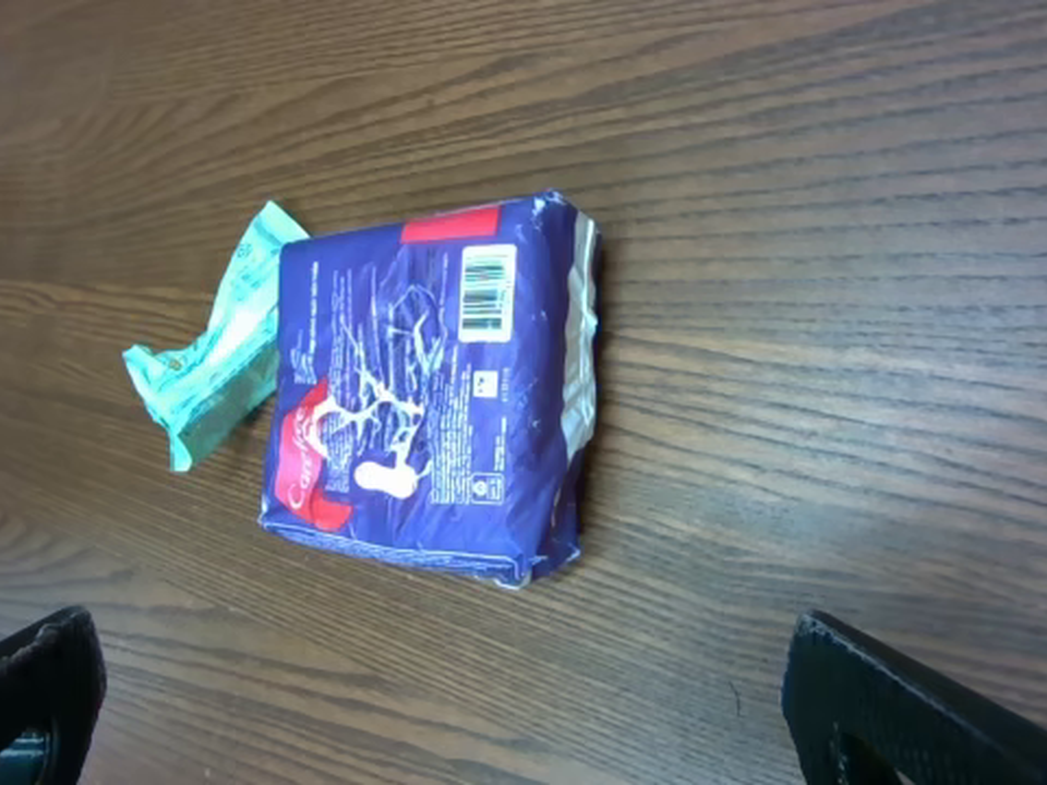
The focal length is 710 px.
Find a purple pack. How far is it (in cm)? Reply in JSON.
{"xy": [432, 428], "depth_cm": 24.3}
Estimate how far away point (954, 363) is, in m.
0.219
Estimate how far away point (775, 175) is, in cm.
25.4
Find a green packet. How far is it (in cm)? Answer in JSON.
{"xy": [206, 382], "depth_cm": 33.9}
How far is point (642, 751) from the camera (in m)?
0.251
